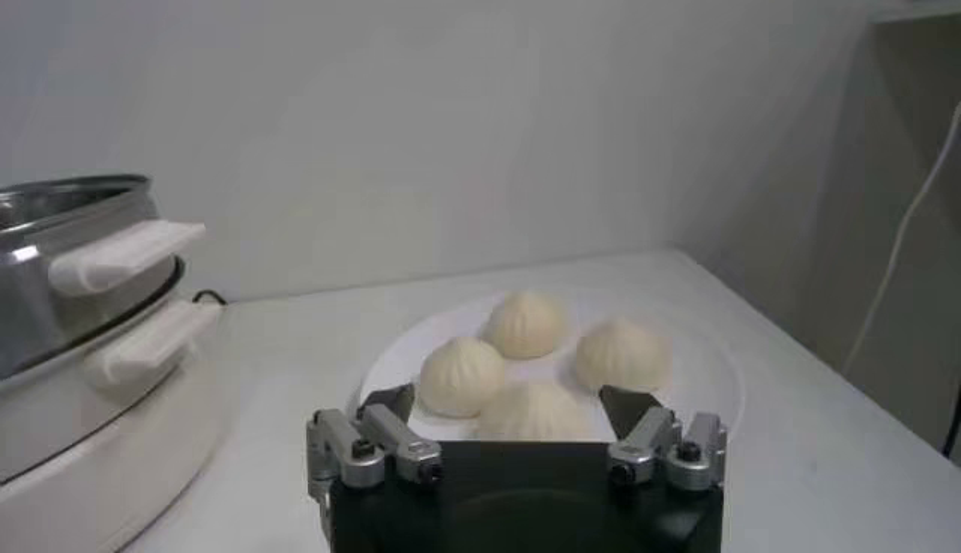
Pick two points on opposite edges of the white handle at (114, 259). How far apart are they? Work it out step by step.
True span ≈ 9.5 cm
Edge pixels: (53, 285), (200, 224)
Span in pixels = √((200 − 53)² + (285 − 224)²) = 159 px
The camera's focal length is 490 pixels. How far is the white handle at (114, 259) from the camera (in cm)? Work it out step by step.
Distance = focal length × true span / span in pixels = 490 × 9.5 / 159 = 29.3 cm
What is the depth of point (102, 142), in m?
0.618
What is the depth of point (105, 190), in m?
0.420
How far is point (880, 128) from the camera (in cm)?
71.1
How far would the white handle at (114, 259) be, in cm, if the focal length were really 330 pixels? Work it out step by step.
Distance = focal length × true span / span in pixels = 330 × 9.5 / 159 = 19.7 cm
